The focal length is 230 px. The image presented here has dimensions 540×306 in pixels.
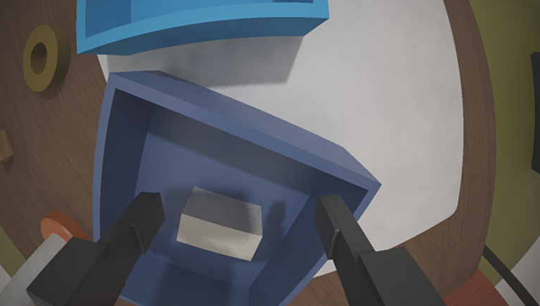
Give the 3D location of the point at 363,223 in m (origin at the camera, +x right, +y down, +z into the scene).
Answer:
(0.100, 0.075, 0.220)

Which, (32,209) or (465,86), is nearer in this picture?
(465,86)

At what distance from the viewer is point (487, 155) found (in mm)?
209

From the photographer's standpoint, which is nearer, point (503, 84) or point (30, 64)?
point (30, 64)

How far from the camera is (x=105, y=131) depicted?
10.2 centimetres

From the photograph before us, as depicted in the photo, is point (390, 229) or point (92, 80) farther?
point (390, 229)

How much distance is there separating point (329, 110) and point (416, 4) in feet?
0.448

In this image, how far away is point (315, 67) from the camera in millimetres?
164

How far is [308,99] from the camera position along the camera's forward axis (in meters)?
0.173

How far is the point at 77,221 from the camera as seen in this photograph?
20.4cm

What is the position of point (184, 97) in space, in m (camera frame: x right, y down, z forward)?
(-0.043, -0.028, 0.106)

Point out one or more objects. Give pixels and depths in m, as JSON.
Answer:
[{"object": "bin", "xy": [222, 167], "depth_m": 0.185}, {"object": "block", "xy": [221, 224], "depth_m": 0.156}]

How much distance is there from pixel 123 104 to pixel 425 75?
243mm

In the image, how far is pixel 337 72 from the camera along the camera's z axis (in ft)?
0.545

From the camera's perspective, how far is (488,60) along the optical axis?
0.799 meters

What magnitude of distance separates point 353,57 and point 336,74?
0.021 metres

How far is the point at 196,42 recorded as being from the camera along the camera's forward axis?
5.97 inches

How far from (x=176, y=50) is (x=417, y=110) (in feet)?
0.713
